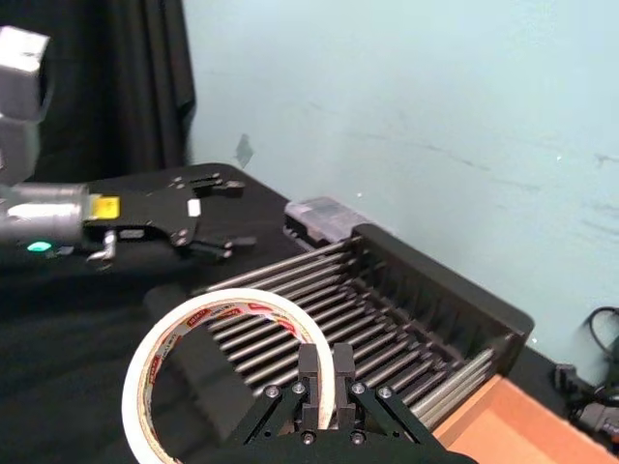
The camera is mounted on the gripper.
In this image, the depth of point column 269, row 203 is roughly 716 mm.
For point column 485, row 35 versus point column 234, row 270, closer to the camera is point column 485, row 35.
Measured point to point, point column 234, row 270 and point column 146, row 287 are 112 mm apart.
Between point column 458, row 17 and point column 47, row 415, the one more in the foreground is point column 47, row 415.
